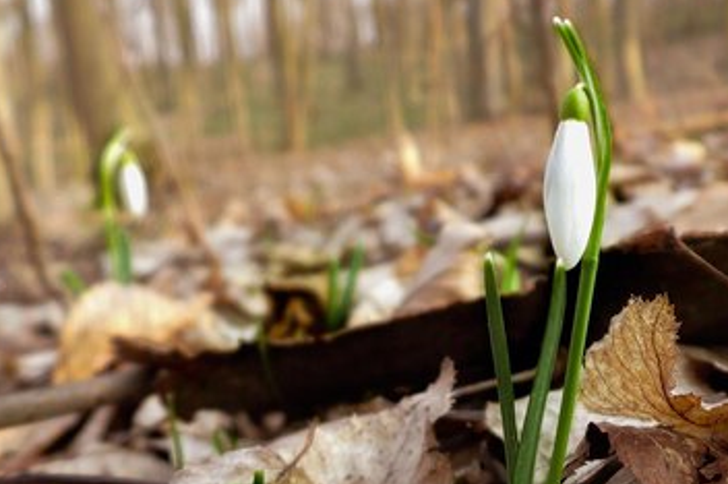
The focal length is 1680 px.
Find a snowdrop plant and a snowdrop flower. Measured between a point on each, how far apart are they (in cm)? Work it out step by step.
Snowdrop plant: at (571, 251), depth ~ 23.5 cm
Snowdrop flower: at (569, 180), depth ~ 23.3 cm
Gap across the image ~ 1.0 cm
Depth gap = 23.5 - 23.3 = 0.2 cm
Total distance = sqrt(gap across the image**2 + depth gap**2) = sqrt(1.0**2 + 0.2**2) = 1.0 cm
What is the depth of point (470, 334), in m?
0.356
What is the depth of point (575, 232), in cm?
23.4
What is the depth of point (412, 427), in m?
0.306
